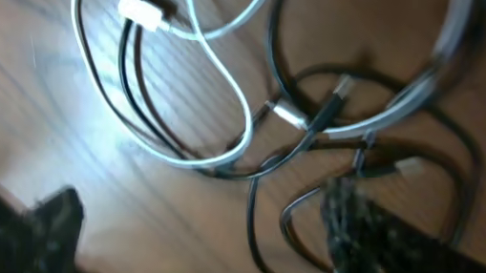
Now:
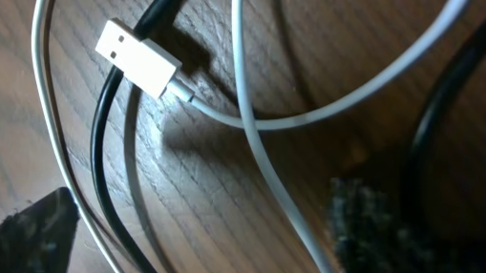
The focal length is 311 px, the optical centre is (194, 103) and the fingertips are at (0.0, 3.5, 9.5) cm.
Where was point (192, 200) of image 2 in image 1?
[176, 87]
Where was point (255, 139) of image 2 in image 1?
[204, 44]
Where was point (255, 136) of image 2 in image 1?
[204, 42]
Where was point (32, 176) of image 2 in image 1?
[76, 99]
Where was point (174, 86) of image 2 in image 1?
[161, 23]
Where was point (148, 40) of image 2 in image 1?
out of view
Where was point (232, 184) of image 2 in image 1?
[195, 74]
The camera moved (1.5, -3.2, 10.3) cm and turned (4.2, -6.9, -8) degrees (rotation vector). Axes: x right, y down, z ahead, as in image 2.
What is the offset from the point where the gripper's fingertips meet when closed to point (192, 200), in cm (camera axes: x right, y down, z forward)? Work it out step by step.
In image 1: (176, 87)
Lens distortion: small
Corrected for the turn = (176, 87) rotated by (-4.2, 6.9, 8) degrees = (214, 110)
Shift in y = 110 − 200 = -90 px
Pixels from centre = 110 − 103 = 7 px
Depth = (focal length × move down − pixels from centre × move ahead) / shift = (311 × (-3.2) − 7 × 10.3) / (-90) = (-995.2 − 72.1) / (-90) = -1067.3 / (-90) = 11.9 cm
Right of the camera = (x − centre x) × depth / focal length = (192 − 194) × 11.9 / 311 = -0.1 cm
Down from the camera = (y − centre y) × depth / focal length = (200 − 103) × 11.9 / 311 = 3.7 cm
From the fingertips = (right, down, depth) − fingertips = (-0.1, 3.7, 11.9) − (0.0, 3.5, 9.5) = (-0.1, 0.2, 2.4) cm
Is that point where the fingertips would close? no
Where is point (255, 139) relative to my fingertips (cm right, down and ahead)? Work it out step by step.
In image 1: (204, 44)
Lens distortion: small
Corrected for the turn = (204, 44) rotated by (-4.2, 6.9, 8) degrees = (248, 71)
Shift in y = 71 − 139 = -68 px
Pixels from centre = 71 − 103 = -32 px
Depth = (focal length × move down − pixels from centre × move ahead) / shift = (311 × (-3.2) − (-32) × 10.3) / (-68) = (-995.2 − (-329.6)) / (-68) = -665.6 / (-68) = 9.8 cm
Right of the camera = (x − centre x) × depth / focal length = (255 − 194) × 9.8 / 311 = 1.9 cm
Down from the camera = (y − centre y) × depth / focal length = (139 − 103) × 9.8 / 311 = 1.1 cm
From the fingertips = (right, down, depth) − fingertips = (1.9, 1.1, 9.8) − (0.0, 3.5, 9.5) = (1.9, -2.4, 0.3) cm
Is that point where the fingertips would close? no
